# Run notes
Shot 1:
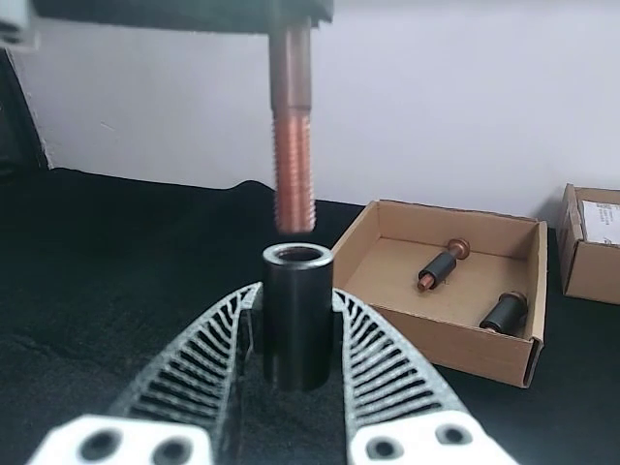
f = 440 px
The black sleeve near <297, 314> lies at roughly 4.6 in from the camera.
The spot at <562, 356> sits 11.4 in from the camera.
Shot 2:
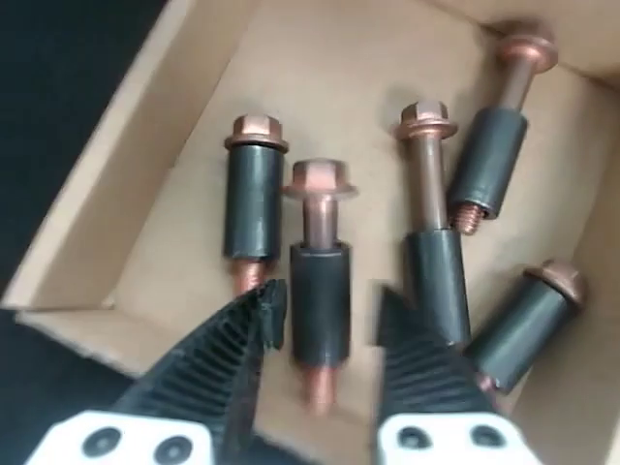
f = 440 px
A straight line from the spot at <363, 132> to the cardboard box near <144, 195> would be 2.9 in long.
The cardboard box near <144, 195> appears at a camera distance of 5.4 in.
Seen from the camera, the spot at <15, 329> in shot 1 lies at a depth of 14.0 in.
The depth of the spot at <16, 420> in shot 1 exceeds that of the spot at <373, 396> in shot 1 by 7.3 in.
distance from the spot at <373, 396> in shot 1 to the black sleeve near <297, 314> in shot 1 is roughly 1.3 in
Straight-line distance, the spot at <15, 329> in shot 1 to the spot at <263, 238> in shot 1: 8.9 in.
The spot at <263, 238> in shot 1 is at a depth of 17.9 in.
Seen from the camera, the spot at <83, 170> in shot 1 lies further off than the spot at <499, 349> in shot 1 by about 17.2 in.
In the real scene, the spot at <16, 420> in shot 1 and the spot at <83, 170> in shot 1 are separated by 19.8 in, point to point.
